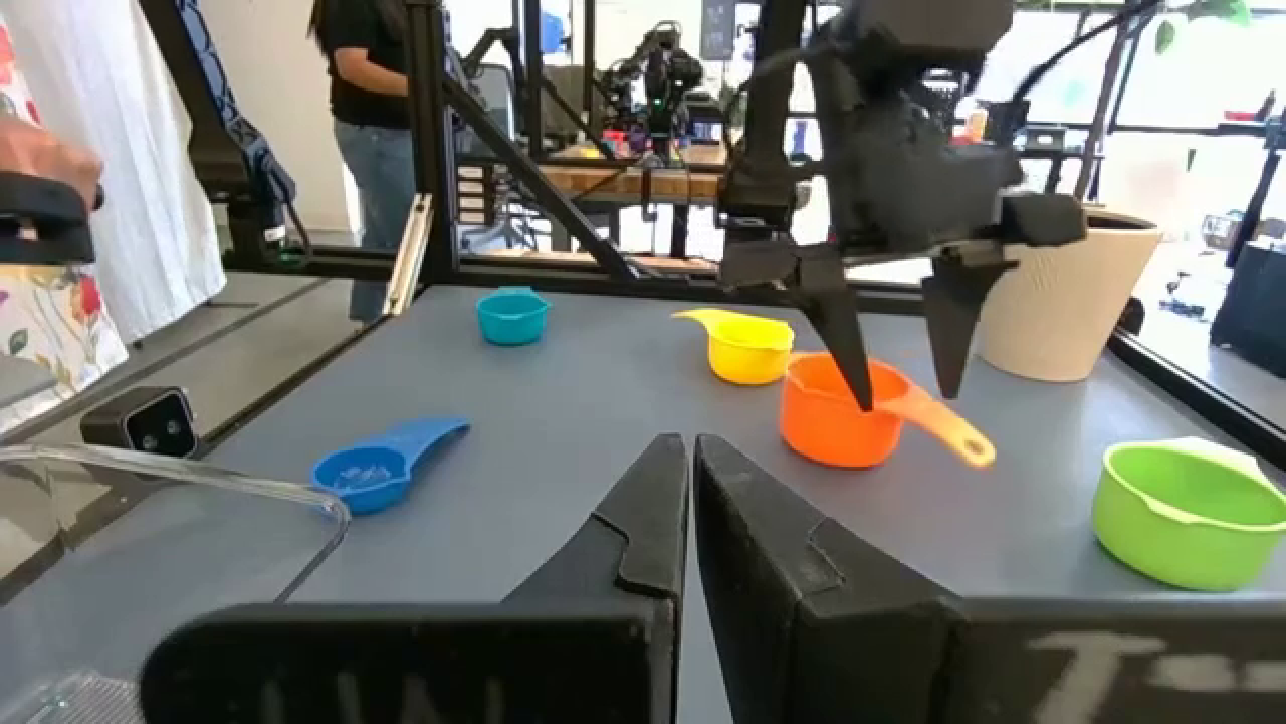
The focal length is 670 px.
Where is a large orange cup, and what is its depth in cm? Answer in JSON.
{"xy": [840, 435], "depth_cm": 42.4}
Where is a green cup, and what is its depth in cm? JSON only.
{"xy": [1194, 485], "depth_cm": 36.9}
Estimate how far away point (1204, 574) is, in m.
0.33
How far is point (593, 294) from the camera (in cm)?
79.9
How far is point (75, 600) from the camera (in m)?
0.30
